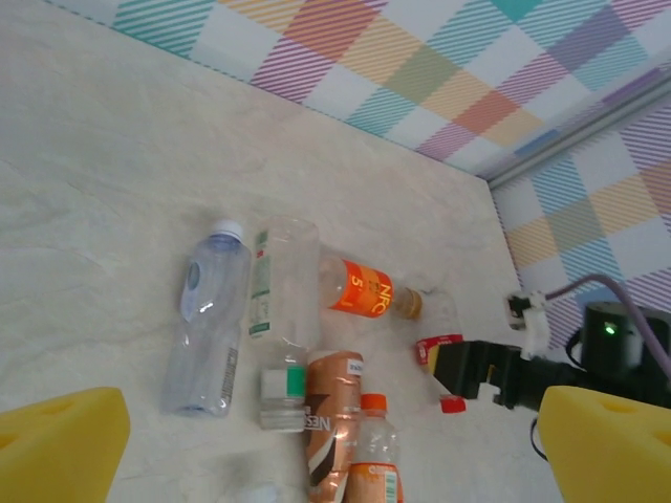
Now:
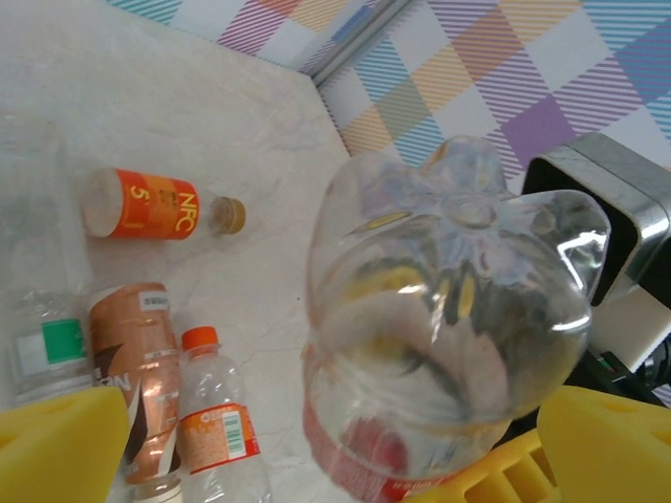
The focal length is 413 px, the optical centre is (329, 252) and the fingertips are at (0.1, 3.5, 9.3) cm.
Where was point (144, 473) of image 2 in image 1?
[323, 497]
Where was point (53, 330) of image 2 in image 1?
[292, 373]
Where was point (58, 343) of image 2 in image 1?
[293, 382]
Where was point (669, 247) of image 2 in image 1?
out of view
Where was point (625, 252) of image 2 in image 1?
out of view
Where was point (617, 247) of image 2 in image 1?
out of view
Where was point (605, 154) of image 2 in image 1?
out of view
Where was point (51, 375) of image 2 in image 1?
[283, 404]
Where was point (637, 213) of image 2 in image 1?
out of view
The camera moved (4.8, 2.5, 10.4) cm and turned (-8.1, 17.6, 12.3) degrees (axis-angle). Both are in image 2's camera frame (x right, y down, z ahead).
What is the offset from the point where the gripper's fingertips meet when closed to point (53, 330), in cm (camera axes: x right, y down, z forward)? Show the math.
Match in image 1: (292, 373)
Lens distortion: small
With the camera's turn undone = (292, 373) rotated by (8.1, -17.6, -12.3) degrees = (183, 337)
Parallax in x = 183 - 53 = 130 px
Pixels from centre = 183 - 329 = -146 px
Depth = (focal length × move right - pixels from centre × move ahead) / parallax = (413 × 4.8 - (-146) × 10.4) / 130 = (1982.4 - (-1518.4)) / 130 = 3500.8 / 130 = 26.9 cm
Right of the camera ≈ -18.2 cm
Down from the camera ≈ 5.1 cm
From the fingertips = (right, down, depth) - fingertips = (-18.2, 5.1, 26.9) - (0.1, 3.5, 9.3) = (-18.3, 1.6, 17.6) cm
Would the fingertips close on that exact spot? no
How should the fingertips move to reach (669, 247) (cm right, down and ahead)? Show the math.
Match in image 1: out of view, so can't triangulate
Estimated depth ≈ 11.1 cm
Right of the camera ≈ 9.3 cm
Down from the camera ≈ -0.1 cm
From the fingertips = (right, down, depth) - fingertips = (9.3, -0.1, 11.1) - (0.1, 3.5, 9.3) = (9.2, -3.6, 1.8) cm
Would the fingertips close on that exact spot? no
